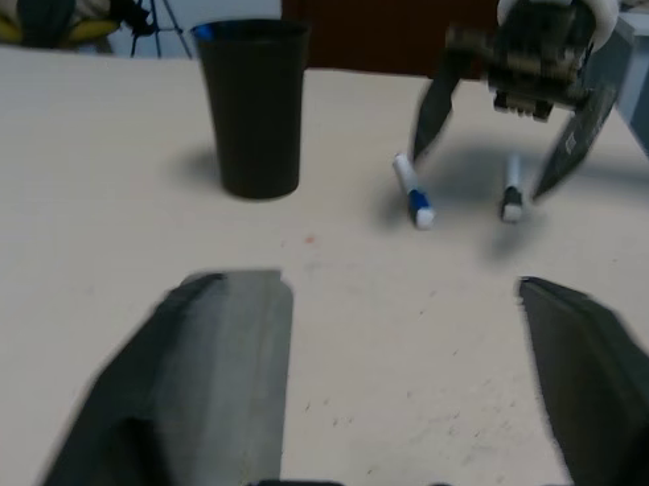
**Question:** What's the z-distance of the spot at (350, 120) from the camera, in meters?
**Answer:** Its depth is about 0.523 metres.

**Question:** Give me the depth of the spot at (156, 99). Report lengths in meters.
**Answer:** Around 0.582 metres.

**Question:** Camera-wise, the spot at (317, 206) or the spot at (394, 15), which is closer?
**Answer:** The nearer one is the spot at (317, 206).

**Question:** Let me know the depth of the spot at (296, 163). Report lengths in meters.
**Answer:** 0.383 metres from the camera.

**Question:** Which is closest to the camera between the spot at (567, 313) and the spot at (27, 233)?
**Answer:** It looks like the spot at (567, 313) is nearer.

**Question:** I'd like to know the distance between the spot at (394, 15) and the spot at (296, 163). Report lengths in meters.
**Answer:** 1.824 metres

